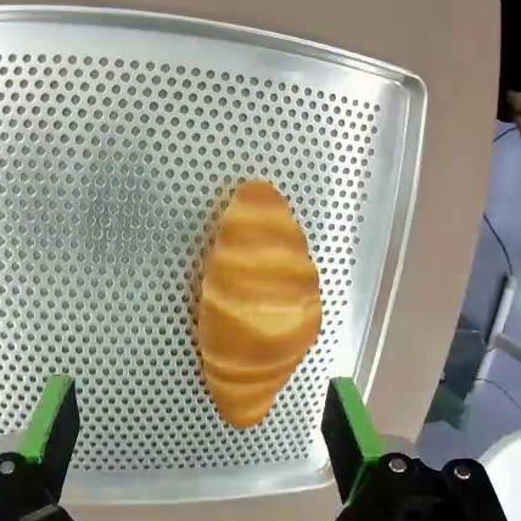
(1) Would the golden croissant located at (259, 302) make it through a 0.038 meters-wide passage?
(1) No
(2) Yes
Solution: 1
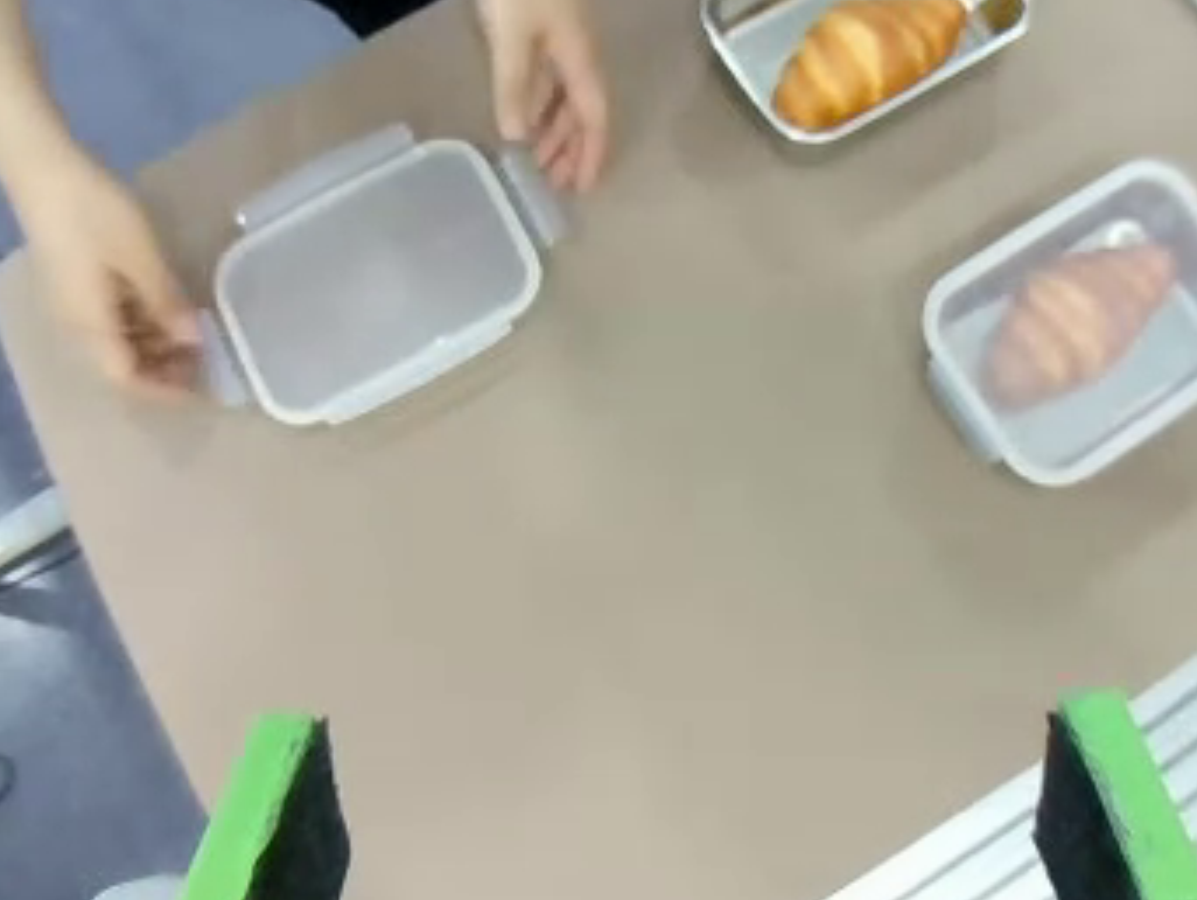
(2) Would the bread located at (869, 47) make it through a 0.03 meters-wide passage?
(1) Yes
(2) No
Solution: 2
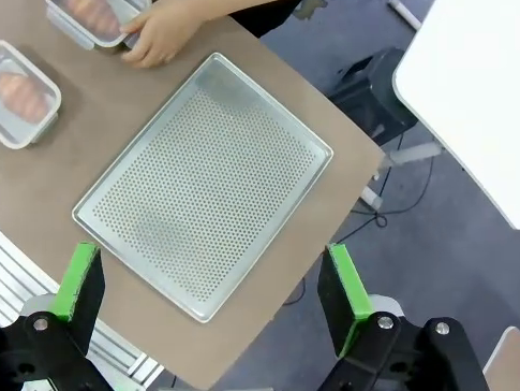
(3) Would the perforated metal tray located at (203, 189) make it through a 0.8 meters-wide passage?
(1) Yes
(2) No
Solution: 1
